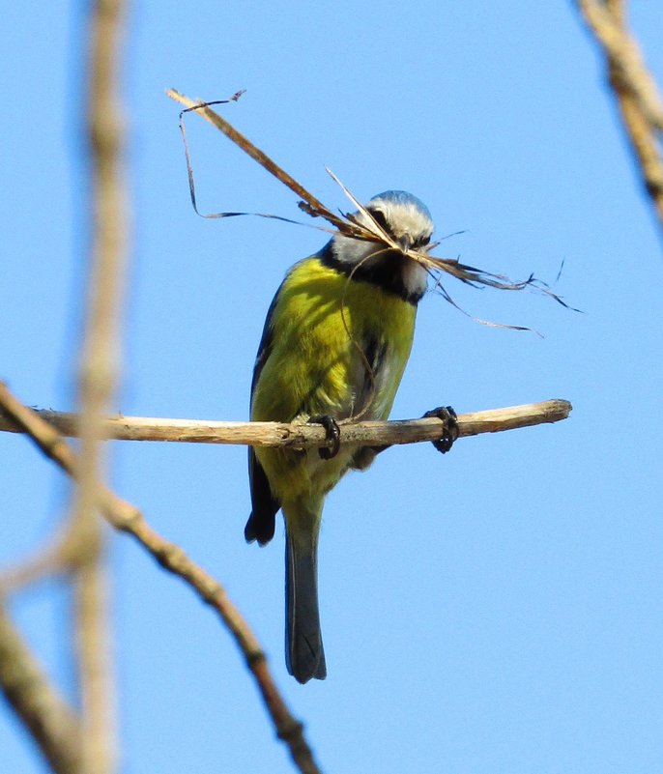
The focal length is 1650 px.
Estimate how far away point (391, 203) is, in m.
0.379
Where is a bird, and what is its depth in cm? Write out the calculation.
Pixel: (330, 387)
Edges: (291, 673), (380, 194)
Size in pixels = √((380 − 291)² + (673 − 194)²) = 487 px
Physical size ≈ 11.0 cm
Distance = focal length × physical size / size in pixels = 1650 × 11.0 / 487 = 37.3 cm
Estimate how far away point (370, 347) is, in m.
0.368
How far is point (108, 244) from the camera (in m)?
0.164
